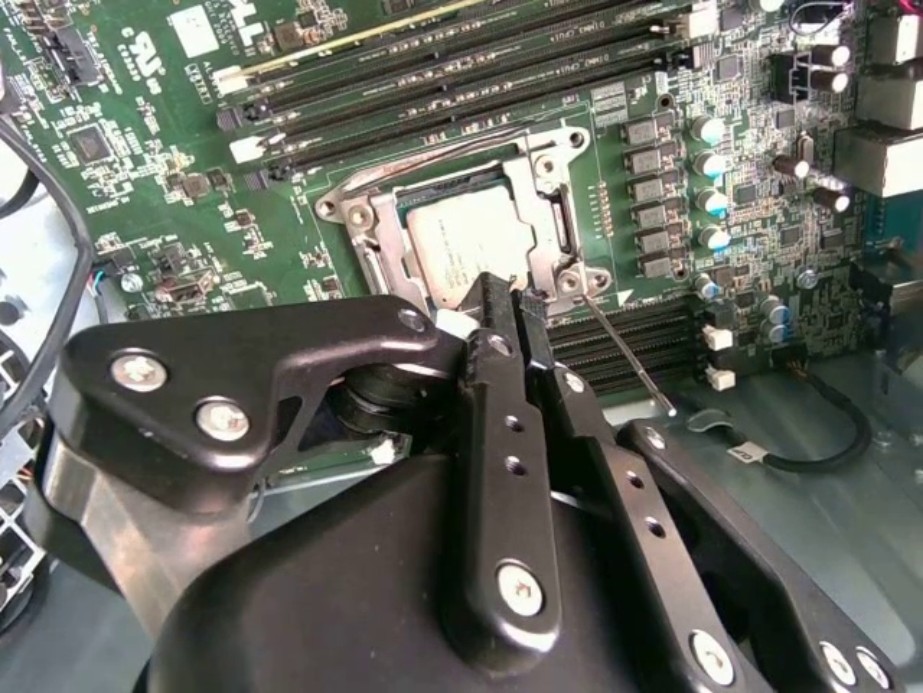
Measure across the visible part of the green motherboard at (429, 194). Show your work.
Actual span ≈ 29.5 cm
Edge pixels: (71, 194), (861, 194)
Span in the image = 861 - 71 = 790 px
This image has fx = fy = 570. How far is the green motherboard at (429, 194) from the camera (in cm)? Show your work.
Distance = focal length * actual span / span in the image = 570 * 29.5 / 790 = 21.3 cm
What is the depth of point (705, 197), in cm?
20.7
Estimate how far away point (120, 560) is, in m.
0.07
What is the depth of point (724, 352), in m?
0.23
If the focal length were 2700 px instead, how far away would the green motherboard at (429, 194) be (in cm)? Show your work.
Distance = focal length * actual span / span in the image = 2700 * 29.5 / 790 = 100.8 cm
